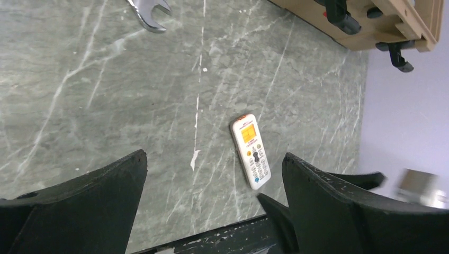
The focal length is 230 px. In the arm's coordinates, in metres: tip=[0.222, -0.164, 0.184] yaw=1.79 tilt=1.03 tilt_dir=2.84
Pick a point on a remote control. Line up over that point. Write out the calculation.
Remote control: at (245, 132)
Going straight down, the gripper lands at: (129, 136)
Gap right in the picture ~ 0.174 m
Gap up in the picture ~ 0.001 m
Picture right, in the arm's axes = (cos(yaw), sin(yaw)) = (cos(1.79), sin(1.79)) = (-0.217, 0.976)
Picture up, in the arm's axes = (-sin(yaw), cos(yaw)) = (-0.976, -0.217)
Move = gap right * picture right + gap up * picture up = 0.174 * (-0.217, 0.976) + 0.001 * (-0.976, -0.217) = (-0.039, 0.170) m
New position = tip + move = (0.222, -0.164) + (-0.039, 0.170) = (0.183, 0.006) m
Length of the move = sqrt((-0.039)**2 + 0.170**2) = 0.174 m
Lined up before moving (within 0.02 m)? 0.174 >= 0.02, so no
